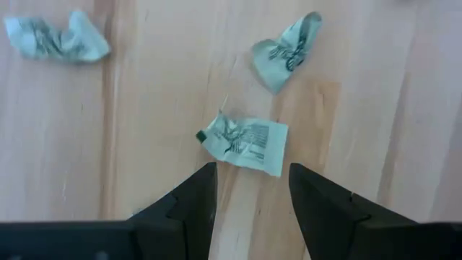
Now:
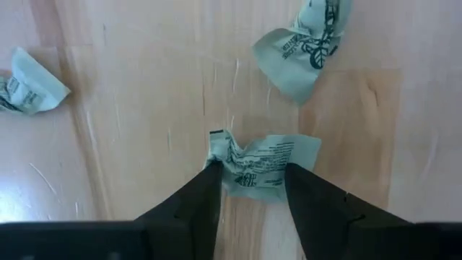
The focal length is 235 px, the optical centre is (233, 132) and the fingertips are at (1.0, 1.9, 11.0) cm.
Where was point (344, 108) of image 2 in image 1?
[302, 103]
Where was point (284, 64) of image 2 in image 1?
[268, 63]
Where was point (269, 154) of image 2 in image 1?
[252, 132]
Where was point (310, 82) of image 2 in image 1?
[283, 79]
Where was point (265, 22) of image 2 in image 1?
[261, 34]
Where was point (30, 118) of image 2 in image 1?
[68, 64]
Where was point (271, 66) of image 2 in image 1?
[260, 63]
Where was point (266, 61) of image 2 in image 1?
[258, 58]
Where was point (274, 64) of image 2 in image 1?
[262, 62]
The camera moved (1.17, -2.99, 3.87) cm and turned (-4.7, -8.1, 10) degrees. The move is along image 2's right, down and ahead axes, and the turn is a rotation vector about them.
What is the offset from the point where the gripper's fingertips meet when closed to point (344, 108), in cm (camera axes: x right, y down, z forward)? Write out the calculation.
Match in image 1: (302, 103)
Lens distortion: small
With the camera's turn undone = (302, 103) rotated by (4.7, 8.1, -10) degrees = (333, 66)
Disparity in y = 66 − 108 = -42 px
Pixels from centre = 66 − 132 = -66 px
Depth = (focal length × move down − pixels from centre × move ahead) / disparity = (235 × (-2.99) − (-66) × 3.87) / (-42) = (-702.65 − (-255.42)) / (-42) = -447.23 / (-42) = 10.6 cm
Right of the camera = (x − centre x) × depth / focal length = (344 − 233) × 10.6 / 235 = 5.0 cm
Down from the camera = (y − centre y) × depth / focal length = (108 − 132) × 10.6 / 235 = -1.1 cm
Offset = (right, down, depth) − fingertips = (5.0, -1.1, 10.6) − (1.0, 1.9, 11.0) = (4.0, -3.0, -0.4) cm
Between the fingers? no
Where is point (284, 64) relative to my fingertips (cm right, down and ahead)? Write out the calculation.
Match in image 1: (268, 63)
Lens distortion: small
With the camera's turn undone = (268, 63) rotated by (4.7, 8.1, -10) degrees = (289, 31)
Disparity in y = 31 − 64 = -33 px
Pixels from centre = 31 − 132 = -101 px
Depth = (focal length × move down − pixels from centre × move ahead) / disparity = (235 × (-2.99) − (-101) × 3.87) / (-33) = (-702.65 − (-390.87)) / (-33) = -311.78 / (-33) = 9.4 cm
Right of the camera = (x − centre x) × depth / focal length = (284 − 233) × 9.4 / 235 = 2.0 cm
Down from the camera = (y − centre y) × depth / focal length = (64 − 132) × 9.4 / 235 = -2.7 cm
Offset = (right, down, depth) − fingertips = (2.0, -2.7, 9.4) − (1.0, 1.9, 11.0) = (1.0, -4.6, -1.6) cm
Between the fingers? no
